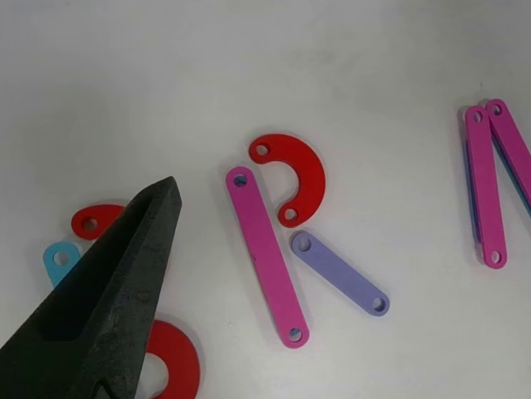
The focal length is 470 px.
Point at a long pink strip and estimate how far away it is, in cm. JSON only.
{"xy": [484, 180], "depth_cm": 36.6}
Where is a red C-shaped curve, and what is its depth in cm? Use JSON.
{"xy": [170, 345], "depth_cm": 30.3}
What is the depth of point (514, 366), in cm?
37.1
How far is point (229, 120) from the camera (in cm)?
33.3
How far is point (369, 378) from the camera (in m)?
0.34
